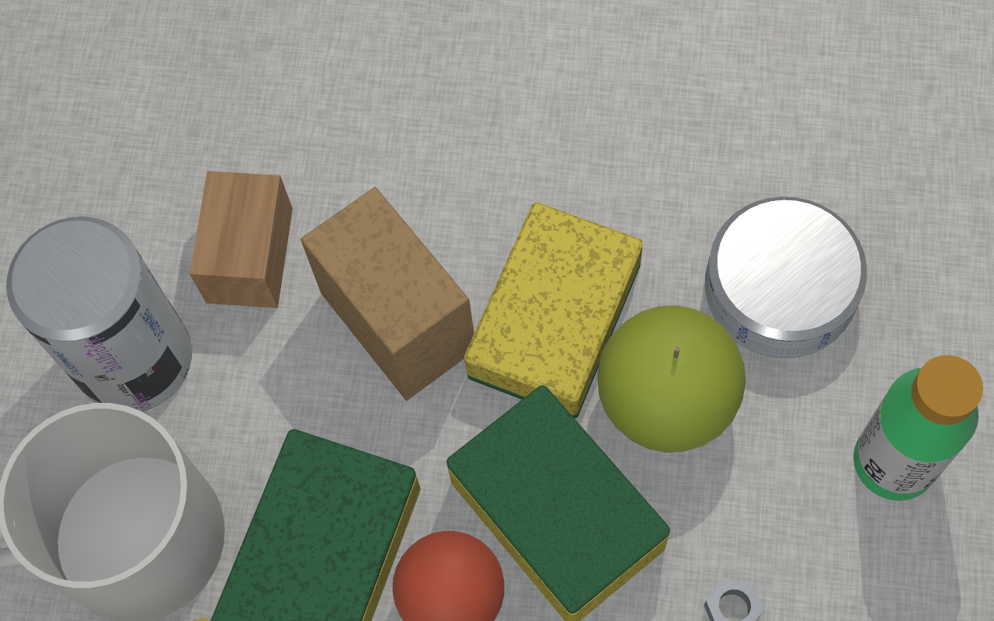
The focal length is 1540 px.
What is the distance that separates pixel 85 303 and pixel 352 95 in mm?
244

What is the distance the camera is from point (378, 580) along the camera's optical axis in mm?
788

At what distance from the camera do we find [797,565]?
2.651 feet

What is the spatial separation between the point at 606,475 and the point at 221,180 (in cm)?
26.9

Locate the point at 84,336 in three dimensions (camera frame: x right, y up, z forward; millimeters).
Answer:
(-198, -13, 742)

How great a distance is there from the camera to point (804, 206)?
2.773 ft

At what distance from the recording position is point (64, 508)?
32.55 inches

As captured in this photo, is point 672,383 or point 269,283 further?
point 269,283

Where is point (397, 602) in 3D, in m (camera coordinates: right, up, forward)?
(-0.050, -0.146, 0.770)

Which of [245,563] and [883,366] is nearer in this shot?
[245,563]

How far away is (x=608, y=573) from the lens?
2.523 feet

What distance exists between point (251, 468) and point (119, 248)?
0.152 metres

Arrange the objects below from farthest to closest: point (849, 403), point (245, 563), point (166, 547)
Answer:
point (849, 403), point (245, 563), point (166, 547)

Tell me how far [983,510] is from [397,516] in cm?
30.8

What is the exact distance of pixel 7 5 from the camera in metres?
0.954

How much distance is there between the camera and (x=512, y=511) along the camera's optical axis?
78.3cm

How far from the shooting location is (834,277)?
0.829m
